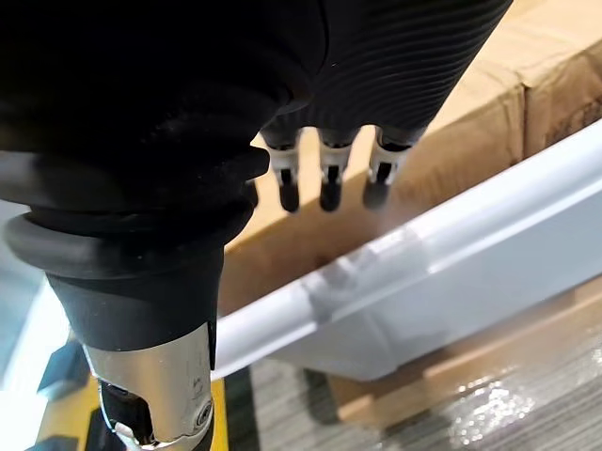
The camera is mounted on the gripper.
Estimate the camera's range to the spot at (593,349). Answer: approx. 43.1 cm
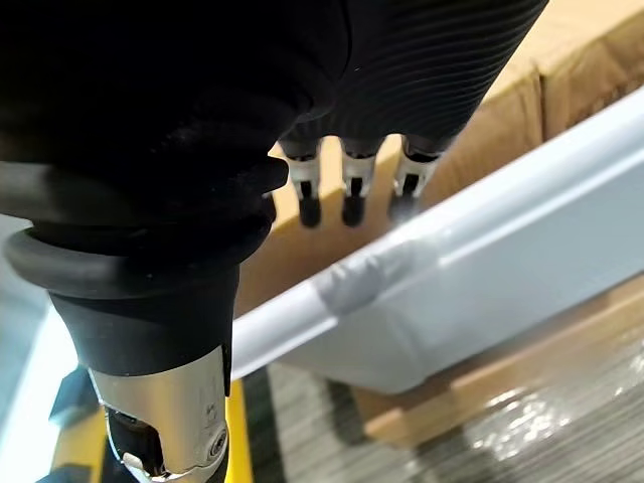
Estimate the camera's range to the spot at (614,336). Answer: approx. 44.1 cm
